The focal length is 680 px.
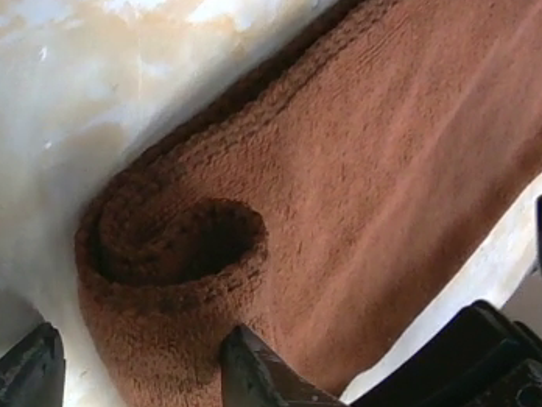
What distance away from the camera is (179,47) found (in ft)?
0.457

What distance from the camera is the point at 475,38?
22.2cm

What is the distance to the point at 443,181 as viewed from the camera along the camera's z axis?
0.254m

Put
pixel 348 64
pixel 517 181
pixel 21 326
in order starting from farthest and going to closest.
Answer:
1. pixel 517 181
2. pixel 348 64
3. pixel 21 326

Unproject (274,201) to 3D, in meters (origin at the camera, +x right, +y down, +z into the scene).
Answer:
(0.000, 0.000, 0.171)

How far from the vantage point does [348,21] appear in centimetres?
17.1

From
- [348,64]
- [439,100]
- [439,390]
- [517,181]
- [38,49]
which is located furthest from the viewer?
[517,181]

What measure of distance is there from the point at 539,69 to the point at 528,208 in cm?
18.3

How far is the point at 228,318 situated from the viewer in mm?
146

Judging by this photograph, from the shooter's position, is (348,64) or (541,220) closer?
(348,64)

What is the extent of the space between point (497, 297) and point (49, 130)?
432mm

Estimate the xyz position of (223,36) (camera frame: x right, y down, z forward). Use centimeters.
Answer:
(-1.1, -3.6, 14.9)

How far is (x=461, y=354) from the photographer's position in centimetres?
25.6

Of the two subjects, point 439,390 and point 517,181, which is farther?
point 517,181

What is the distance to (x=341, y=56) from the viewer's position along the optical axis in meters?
0.169

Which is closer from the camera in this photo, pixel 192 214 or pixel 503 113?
pixel 192 214

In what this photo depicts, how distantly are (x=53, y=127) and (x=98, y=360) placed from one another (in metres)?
0.068

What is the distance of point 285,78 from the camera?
160mm

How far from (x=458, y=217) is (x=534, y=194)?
176 millimetres

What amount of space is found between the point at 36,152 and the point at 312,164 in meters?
0.079

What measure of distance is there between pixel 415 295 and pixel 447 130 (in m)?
0.077

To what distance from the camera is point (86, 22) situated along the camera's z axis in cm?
11.7

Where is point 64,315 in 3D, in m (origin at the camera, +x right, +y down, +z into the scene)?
(-0.046, 0.025, 0.144)
